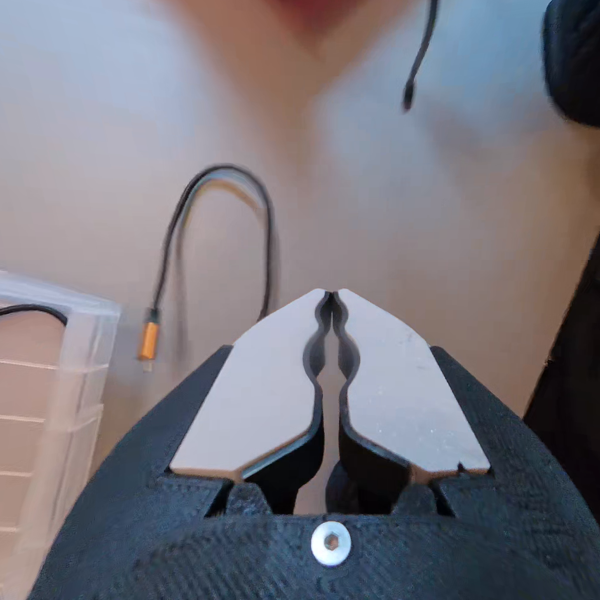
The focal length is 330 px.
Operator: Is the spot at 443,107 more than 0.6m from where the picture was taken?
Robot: No
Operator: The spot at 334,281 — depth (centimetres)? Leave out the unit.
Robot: 26.3
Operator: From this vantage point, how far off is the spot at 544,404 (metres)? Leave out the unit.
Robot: 0.280
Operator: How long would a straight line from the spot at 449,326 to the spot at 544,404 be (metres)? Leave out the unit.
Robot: 0.122
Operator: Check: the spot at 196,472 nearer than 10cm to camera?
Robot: Yes
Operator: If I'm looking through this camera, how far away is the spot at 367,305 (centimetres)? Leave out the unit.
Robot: 11.2
